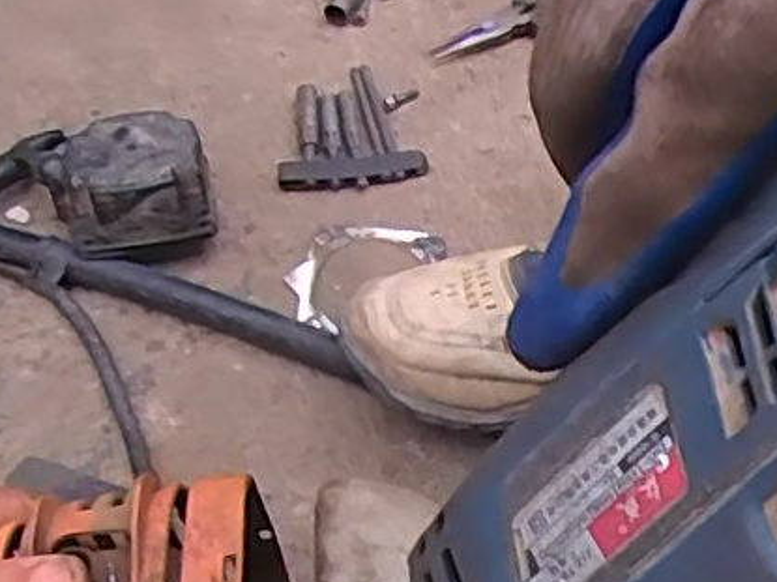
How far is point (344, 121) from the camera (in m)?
0.671
